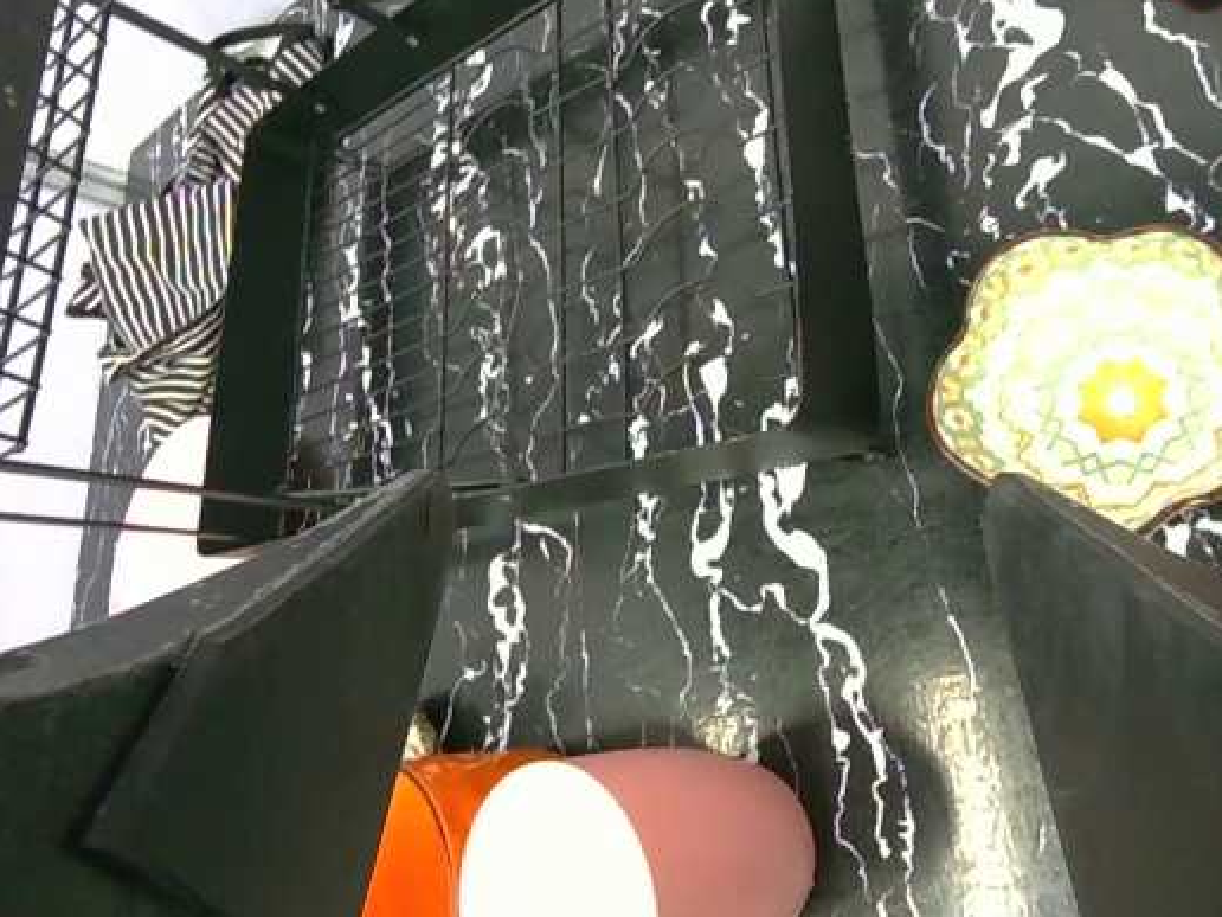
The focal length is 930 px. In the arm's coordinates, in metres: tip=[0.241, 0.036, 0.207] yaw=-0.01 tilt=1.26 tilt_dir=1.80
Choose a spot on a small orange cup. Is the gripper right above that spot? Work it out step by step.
Small orange cup: at (441, 792)
Where the gripper would land: (1086, 570)
Error right in the image: about -0.218 m
Error up in the image: about -0.073 m
Image right, in the arm's axes = (cos(yaw), sin(yaw)) = (cos(-0.01), sin(-0.01)) = (1.000, -0.010)
Image up, in the arm's axes = (-sin(yaw), cos(yaw)) = (0.010, 1.000)
Move = error right * image right + error up * image up = -0.218 * (1.000, -0.010) + (-0.073) * (0.010, 1.000) = (-0.219, -0.071) m
Goal = tip + move = (0.241, 0.036) + (-0.219, -0.071) = (0.022, -0.035) m
Length of the move = sqrt((-0.219)^2 + (-0.071)^2) = 0.230 m
Lined up (within 0.02 m)? 0.230 >= 0.02, so no
